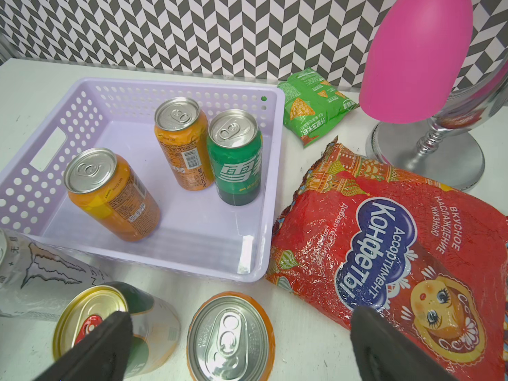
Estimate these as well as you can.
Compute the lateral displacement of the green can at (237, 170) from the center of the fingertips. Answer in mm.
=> right 9 millimeters
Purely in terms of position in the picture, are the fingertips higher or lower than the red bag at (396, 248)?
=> lower
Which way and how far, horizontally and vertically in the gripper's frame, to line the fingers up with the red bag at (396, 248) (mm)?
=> right 177 millimeters and down 75 millimeters
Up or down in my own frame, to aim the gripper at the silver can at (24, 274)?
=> down
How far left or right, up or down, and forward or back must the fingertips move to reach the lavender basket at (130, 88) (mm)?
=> left 160 millimeters, up 56 millimeters and forward 330 millimeters
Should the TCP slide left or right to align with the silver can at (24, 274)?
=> left
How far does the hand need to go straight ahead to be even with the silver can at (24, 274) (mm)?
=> 64 millimeters
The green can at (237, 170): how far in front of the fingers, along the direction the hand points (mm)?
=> 179 millimeters
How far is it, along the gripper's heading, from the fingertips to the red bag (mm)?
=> 130 millimeters
